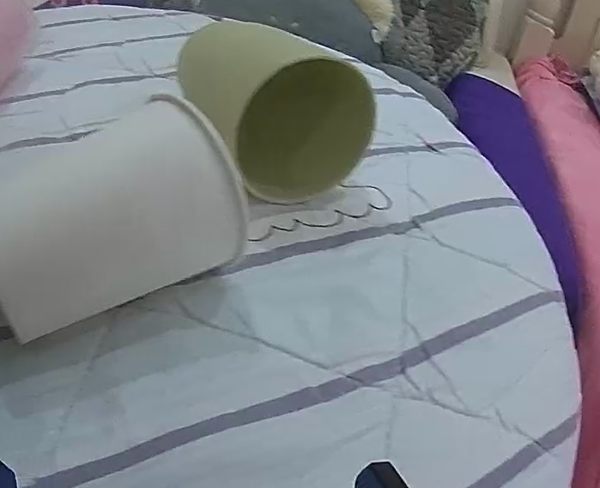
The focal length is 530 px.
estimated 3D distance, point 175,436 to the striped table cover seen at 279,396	3.9cm
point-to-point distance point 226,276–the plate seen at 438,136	plate not visible
